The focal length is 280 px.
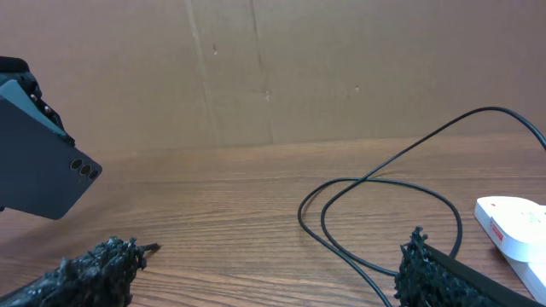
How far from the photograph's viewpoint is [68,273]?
0.215 feet

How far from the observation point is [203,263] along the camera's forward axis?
13.71 inches

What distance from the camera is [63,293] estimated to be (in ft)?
0.206

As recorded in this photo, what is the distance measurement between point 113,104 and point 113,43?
0.501 ft

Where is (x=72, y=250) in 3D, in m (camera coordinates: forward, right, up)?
(0.415, -0.299, -0.148)

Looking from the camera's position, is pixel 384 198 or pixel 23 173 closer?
pixel 23 173

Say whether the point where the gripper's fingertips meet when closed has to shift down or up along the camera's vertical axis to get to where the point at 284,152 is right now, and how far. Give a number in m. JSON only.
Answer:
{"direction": "up", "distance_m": 0.035}

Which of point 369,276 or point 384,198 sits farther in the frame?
point 384,198

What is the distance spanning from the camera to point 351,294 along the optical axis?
0.908 ft

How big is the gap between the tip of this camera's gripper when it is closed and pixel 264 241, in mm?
283

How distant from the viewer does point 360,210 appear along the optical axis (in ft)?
1.281

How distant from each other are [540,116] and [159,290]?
2.265 ft

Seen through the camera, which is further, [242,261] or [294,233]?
[294,233]

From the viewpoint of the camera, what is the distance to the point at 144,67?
65.5cm

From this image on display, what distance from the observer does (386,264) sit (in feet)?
0.987

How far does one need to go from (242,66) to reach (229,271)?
0.427 metres

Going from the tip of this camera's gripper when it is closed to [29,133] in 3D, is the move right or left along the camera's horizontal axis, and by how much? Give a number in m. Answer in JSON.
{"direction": "left", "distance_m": 0.210}

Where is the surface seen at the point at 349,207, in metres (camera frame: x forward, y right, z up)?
(0.400, 0.114, -0.080)

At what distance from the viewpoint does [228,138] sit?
0.682 m

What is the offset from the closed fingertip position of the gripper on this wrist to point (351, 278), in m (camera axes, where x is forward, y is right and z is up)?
(0.199, 0.087, -0.100)

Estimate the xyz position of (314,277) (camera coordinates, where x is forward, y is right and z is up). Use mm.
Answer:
(303, 48, -137)

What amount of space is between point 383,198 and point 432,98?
26.2 cm

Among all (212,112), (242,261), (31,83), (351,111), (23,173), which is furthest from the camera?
(212,112)

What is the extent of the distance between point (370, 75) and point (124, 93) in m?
0.584

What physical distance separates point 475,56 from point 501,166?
20.3 cm

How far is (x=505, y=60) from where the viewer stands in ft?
1.580

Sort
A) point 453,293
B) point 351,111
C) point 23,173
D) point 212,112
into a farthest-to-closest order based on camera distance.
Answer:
point 212,112
point 351,111
point 23,173
point 453,293
